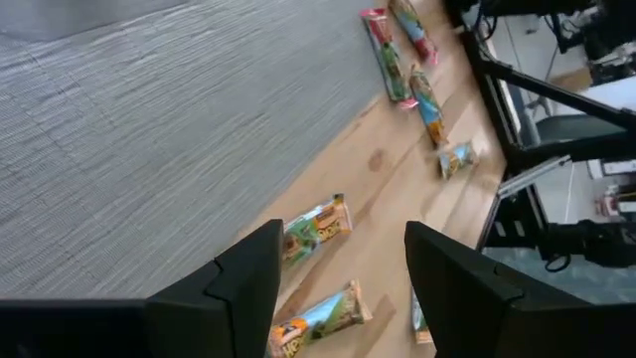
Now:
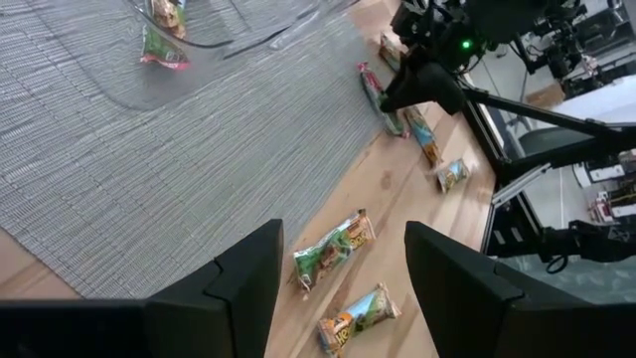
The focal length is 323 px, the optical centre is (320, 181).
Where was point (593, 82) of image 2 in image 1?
[625, 69]
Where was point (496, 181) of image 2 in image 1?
[506, 169]
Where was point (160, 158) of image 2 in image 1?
[55, 111]
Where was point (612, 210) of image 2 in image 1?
[619, 205]
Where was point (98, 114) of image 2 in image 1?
out of view
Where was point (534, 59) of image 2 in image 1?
[568, 36]
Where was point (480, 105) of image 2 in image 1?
[500, 82]
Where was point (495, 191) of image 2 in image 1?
[503, 180]
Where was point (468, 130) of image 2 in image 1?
[482, 109]
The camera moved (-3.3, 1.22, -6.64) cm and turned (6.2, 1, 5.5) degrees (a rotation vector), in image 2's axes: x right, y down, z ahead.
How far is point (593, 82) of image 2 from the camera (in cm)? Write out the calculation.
In image 1: (625, 69)
Lens distortion: small
Without the rotation = (625, 69) rotated by (-6.2, -1, -5.5) degrees = (594, 82)
Parallax in x = 594 - 593 = 1 px, too small to triangulate
Depth by eye: about 381.7 cm
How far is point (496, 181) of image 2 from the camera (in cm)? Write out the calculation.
In image 1: (506, 169)
Lens distortion: small
Without the rotation = (506, 169) rotated by (-6.2, -1, -5.5) degrees = (498, 187)
Parallax in y = 187 - 181 = 6 px, too small to triangulate
Depth by eye: about 76.8 cm
